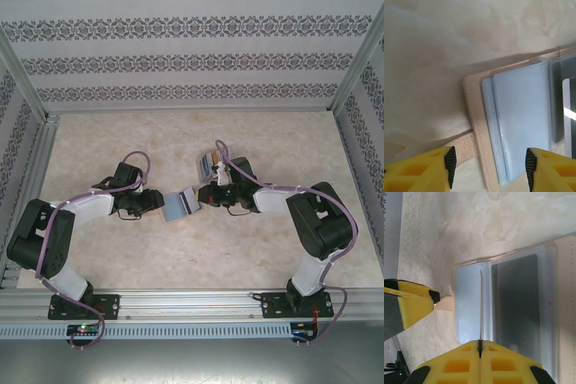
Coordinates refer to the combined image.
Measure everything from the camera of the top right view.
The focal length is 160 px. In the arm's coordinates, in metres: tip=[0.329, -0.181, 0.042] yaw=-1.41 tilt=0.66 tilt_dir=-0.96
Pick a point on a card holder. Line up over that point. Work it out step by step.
Card holder: at (518, 124)
Spot straight below the gripper: (468, 137)
Gap right in the image ≈ 0.043 m
Gap up in the image ≈ 0.004 m
Image right, in the arm's axes = (cos(yaw), sin(yaw)) = (cos(-1.41), sin(-1.41)) = (0.160, -0.987)
Image up, in the arm's axes = (-sin(yaw), cos(yaw)) = (0.987, 0.160)
Move = gap right × image right + gap up × image up = 0.043 × (0.160, -0.987) + 0.004 × (0.987, 0.160) = (0.011, -0.042) m
Goal = tip + move = (0.329, -0.181) + (0.011, -0.042) = (0.340, -0.223) m
Distance to move = √(0.011² + (-0.042)²) = 0.043 m
Lined up before moving (within 0.02 m)? 0.043 ≥ 0.02, so no
